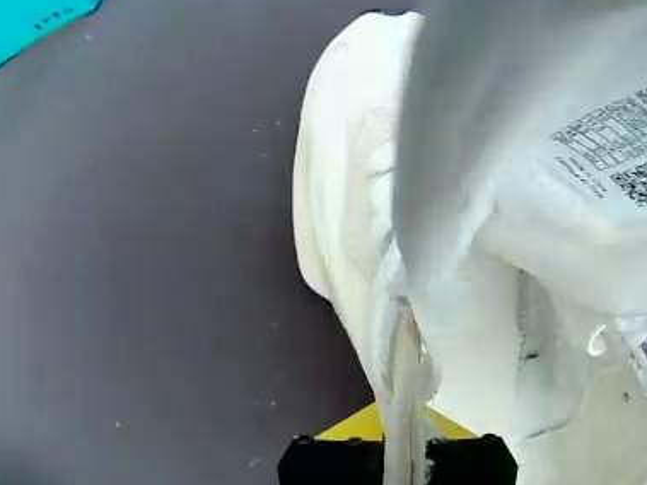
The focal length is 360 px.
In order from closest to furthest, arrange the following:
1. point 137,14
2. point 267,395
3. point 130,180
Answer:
1. point 267,395
2. point 130,180
3. point 137,14

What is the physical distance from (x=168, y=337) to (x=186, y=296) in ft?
0.079

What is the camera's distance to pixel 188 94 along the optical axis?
0.188 m

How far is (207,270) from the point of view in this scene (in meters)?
0.172

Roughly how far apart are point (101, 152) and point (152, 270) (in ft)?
0.281

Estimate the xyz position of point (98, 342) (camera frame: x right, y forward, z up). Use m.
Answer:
(-0.133, 0.173, -0.053)

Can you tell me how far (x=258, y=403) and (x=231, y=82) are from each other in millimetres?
169

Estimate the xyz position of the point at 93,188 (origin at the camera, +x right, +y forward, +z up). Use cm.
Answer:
(-14.2, 18.6, 3.3)

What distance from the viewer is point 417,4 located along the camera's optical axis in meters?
0.186

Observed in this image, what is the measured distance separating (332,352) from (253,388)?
1.70 inches

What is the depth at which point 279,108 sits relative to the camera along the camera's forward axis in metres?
0.181

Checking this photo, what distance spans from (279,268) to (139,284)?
0.260ft

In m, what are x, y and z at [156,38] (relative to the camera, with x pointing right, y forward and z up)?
(-0.120, 0.198, 0.136)

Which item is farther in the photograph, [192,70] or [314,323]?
[192,70]

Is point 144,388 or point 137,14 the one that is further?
point 137,14

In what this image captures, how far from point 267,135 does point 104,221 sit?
106 millimetres

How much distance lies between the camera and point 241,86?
0.607 feet

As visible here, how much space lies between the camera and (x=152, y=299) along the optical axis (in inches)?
6.81

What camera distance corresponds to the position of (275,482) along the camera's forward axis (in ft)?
0.510

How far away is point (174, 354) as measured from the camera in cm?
16.8

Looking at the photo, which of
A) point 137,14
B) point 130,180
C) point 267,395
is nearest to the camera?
point 267,395

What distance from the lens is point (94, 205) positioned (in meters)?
0.184
